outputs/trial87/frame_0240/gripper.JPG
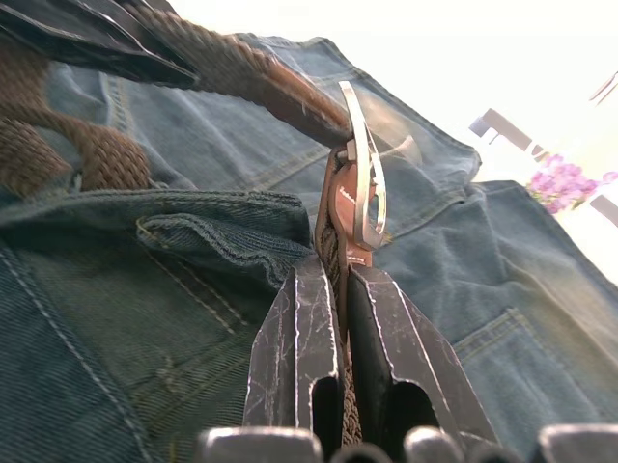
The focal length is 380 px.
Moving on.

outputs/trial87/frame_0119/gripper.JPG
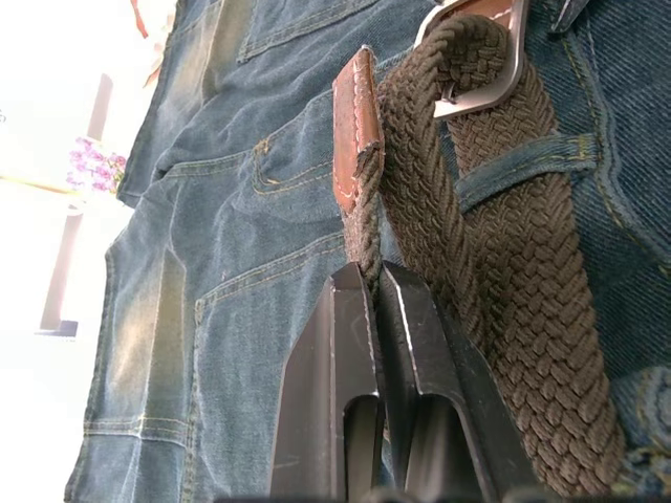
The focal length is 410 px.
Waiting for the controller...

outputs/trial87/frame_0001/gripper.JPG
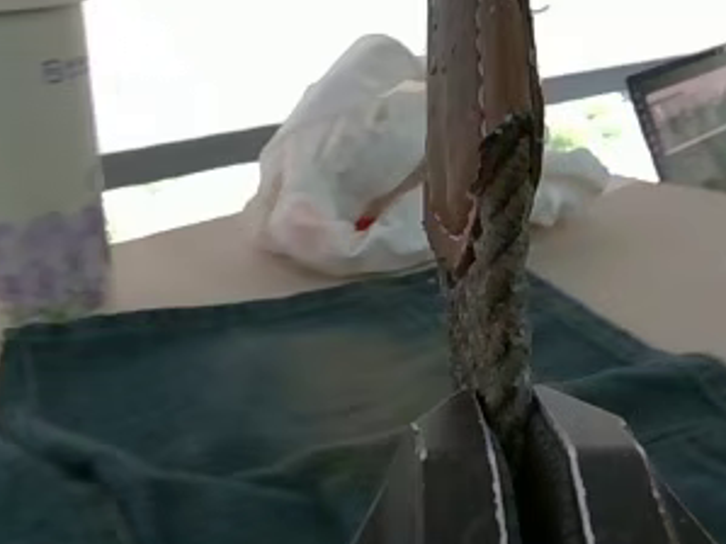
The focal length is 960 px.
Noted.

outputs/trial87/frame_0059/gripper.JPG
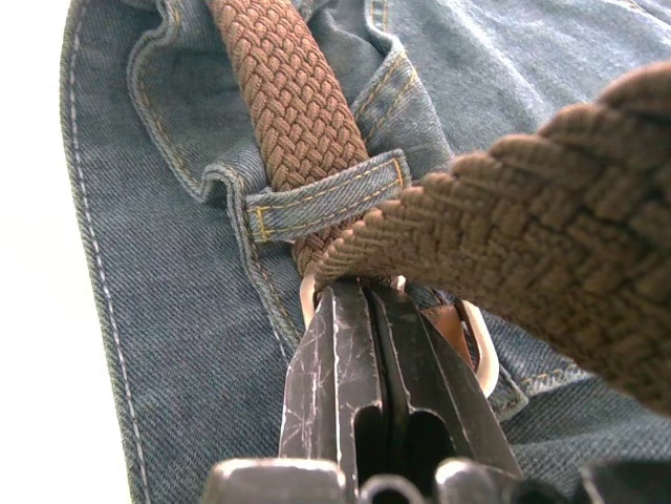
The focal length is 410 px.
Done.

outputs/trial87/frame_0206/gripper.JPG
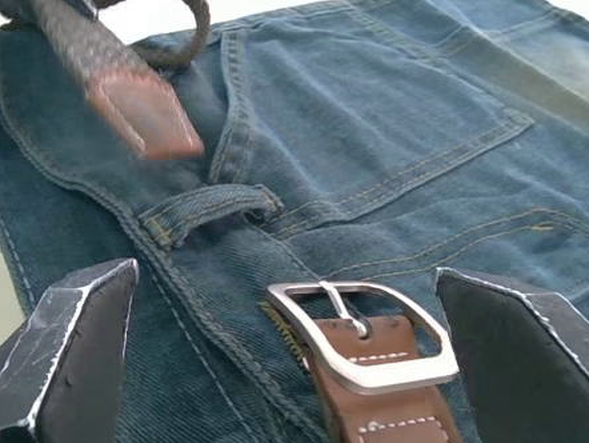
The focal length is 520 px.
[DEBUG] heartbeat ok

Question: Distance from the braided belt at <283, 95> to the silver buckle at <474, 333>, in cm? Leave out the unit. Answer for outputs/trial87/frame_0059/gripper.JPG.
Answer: 7.9

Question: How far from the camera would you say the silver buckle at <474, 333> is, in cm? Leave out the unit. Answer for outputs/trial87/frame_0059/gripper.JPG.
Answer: 9.1

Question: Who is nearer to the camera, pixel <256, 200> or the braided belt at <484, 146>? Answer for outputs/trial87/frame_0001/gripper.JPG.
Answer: braided belt at <484, 146>

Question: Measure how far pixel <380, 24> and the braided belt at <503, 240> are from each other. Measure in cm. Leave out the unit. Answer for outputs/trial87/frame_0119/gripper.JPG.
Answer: 13.7

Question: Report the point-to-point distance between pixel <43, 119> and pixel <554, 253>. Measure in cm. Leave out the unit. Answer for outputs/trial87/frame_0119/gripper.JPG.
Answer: 49.7

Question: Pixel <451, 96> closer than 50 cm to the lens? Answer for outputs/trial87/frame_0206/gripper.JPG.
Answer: Yes.

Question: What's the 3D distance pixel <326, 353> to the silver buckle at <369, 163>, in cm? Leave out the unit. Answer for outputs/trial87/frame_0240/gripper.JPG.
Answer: 5.6

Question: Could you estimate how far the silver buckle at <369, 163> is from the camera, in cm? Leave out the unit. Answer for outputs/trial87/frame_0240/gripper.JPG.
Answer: 10.2

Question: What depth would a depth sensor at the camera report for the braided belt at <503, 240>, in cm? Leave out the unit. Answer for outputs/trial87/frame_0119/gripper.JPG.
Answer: 10.7

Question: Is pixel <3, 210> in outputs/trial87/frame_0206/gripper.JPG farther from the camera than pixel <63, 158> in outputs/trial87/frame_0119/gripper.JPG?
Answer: No.

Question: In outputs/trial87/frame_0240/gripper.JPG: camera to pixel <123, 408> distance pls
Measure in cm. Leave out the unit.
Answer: 11.0

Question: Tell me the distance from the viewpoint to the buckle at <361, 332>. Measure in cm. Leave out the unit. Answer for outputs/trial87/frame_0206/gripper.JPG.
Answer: 14.3

